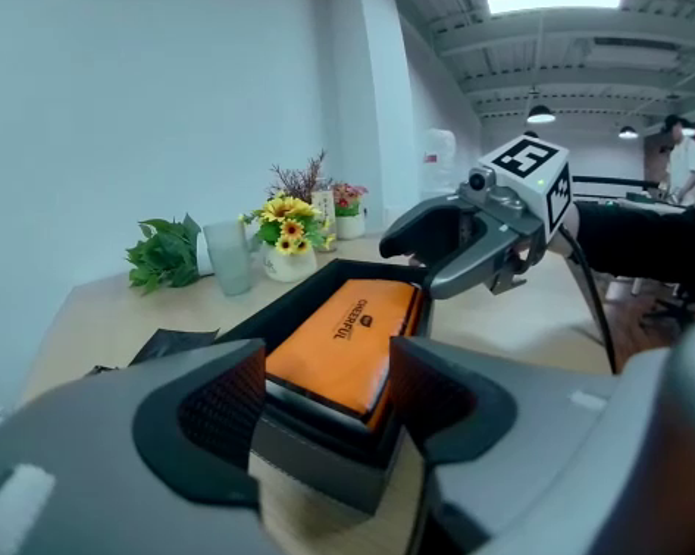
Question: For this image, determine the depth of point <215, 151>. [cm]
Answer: 66.0cm

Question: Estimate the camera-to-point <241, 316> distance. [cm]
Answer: 33.8cm

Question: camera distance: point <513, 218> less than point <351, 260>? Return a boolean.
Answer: true

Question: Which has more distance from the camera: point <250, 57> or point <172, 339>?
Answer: point <250, 57>

